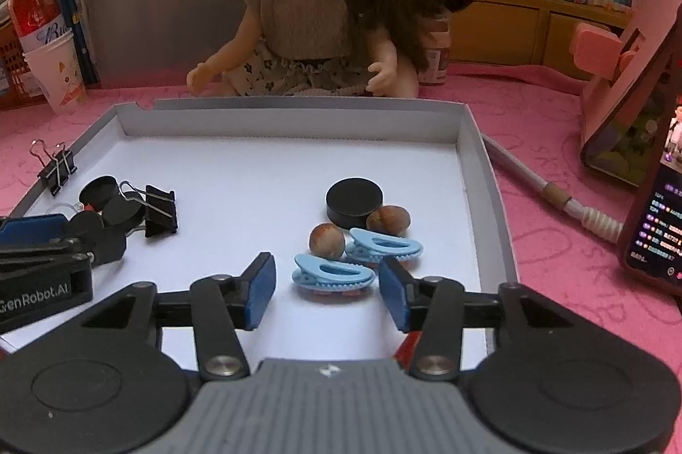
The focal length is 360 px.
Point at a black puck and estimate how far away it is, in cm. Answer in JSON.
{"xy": [353, 199], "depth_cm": 20.7}
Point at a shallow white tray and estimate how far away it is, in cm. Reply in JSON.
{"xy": [486, 181], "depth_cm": 18.8}
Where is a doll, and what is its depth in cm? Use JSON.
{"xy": [316, 11], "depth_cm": 28.5}
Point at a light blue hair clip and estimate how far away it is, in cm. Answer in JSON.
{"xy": [333, 276], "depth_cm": 16.4}
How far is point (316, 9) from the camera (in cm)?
28.4
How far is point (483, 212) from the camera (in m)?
0.185
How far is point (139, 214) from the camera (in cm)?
20.9
